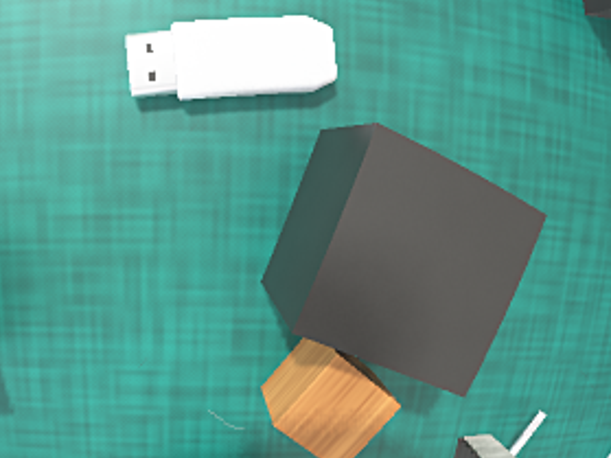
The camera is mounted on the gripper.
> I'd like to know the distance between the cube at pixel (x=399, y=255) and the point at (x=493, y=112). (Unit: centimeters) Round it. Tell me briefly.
Best guess: 8 centimetres.
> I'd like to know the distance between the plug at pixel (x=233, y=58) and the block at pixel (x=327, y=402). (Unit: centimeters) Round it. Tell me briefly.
Best guess: 9 centimetres.
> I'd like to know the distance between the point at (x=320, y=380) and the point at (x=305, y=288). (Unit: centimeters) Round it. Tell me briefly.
Best guess: 3 centimetres.
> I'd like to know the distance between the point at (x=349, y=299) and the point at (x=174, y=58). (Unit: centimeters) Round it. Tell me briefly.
Best guess: 7 centimetres.
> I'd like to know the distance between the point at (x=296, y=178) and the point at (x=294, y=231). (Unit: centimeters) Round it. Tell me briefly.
Best guess: 2 centimetres.
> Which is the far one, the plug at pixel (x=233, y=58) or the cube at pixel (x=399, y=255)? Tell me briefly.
the plug
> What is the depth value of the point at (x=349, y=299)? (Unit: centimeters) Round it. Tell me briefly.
12 centimetres from the camera.
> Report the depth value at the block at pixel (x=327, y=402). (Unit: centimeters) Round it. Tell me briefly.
14 centimetres.
